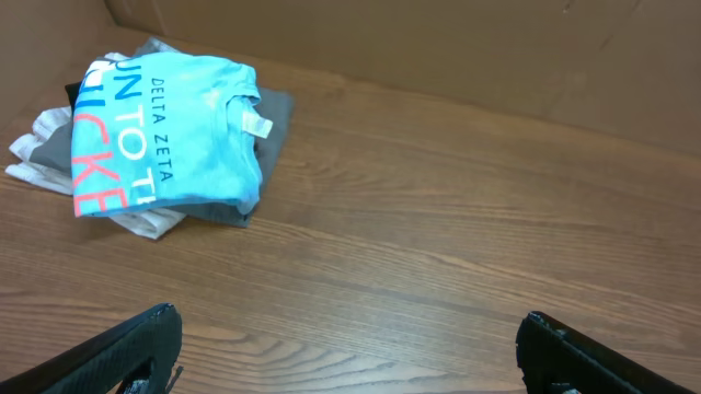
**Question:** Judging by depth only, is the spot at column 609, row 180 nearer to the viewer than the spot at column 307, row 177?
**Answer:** no

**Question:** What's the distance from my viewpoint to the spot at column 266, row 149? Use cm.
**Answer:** 58 cm

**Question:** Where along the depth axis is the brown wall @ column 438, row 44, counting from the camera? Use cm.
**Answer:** 66 cm

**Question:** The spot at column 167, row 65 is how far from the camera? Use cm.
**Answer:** 48 cm

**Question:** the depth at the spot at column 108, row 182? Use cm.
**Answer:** 41 cm

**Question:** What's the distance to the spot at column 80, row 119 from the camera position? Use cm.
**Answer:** 42 cm

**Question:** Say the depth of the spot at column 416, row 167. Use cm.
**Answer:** 63 cm

